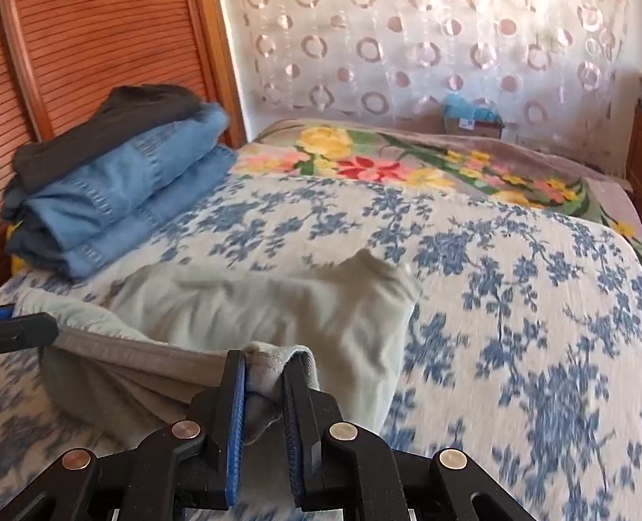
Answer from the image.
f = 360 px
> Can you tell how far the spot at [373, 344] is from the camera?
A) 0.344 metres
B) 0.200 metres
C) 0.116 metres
B
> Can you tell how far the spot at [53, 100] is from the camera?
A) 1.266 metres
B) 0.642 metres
B
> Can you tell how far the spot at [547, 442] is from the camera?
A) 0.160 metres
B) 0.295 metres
A
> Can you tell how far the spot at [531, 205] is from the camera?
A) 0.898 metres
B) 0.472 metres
A
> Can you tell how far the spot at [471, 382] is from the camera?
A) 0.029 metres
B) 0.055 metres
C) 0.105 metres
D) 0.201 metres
D
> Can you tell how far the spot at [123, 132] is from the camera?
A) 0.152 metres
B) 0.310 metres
B
